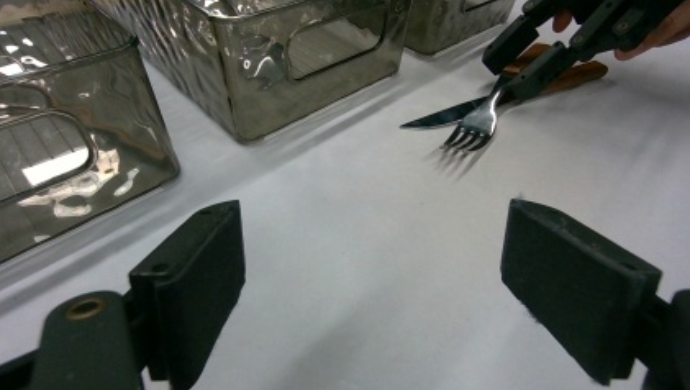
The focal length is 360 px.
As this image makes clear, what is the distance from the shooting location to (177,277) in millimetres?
63

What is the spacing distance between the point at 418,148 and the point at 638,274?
6.80 inches

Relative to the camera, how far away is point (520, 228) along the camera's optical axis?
0.294 ft

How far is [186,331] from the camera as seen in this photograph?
0.066m

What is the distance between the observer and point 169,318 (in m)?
0.063

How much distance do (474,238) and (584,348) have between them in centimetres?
11.3

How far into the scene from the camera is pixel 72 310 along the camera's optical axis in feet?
0.197

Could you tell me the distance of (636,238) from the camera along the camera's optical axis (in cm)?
19.0

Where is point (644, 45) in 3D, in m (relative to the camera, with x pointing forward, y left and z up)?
(0.245, -0.209, 0.104)

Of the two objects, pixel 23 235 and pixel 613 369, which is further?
pixel 23 235

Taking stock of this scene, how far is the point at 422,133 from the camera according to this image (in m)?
0.240

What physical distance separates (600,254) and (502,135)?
193 millimetres

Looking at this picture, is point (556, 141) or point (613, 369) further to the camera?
point (556, 141)

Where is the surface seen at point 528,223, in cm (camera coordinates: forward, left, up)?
(8.6, -4.5, -0.7)

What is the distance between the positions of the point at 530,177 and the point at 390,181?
0.287 feet

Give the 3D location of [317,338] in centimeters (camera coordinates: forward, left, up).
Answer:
(14.5, 1.1, -5.8)

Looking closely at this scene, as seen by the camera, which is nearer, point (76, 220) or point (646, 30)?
point (76, 220)

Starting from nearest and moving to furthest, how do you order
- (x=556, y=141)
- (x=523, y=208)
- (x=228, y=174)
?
(x=523, y=208)
(x=228, y=174)
(x=556, y=141)

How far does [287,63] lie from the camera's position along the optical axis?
199 mm

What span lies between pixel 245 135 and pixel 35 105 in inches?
3.92

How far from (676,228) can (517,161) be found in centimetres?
9.0

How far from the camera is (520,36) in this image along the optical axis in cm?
26.1

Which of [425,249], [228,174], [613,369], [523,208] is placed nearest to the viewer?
[613,369]
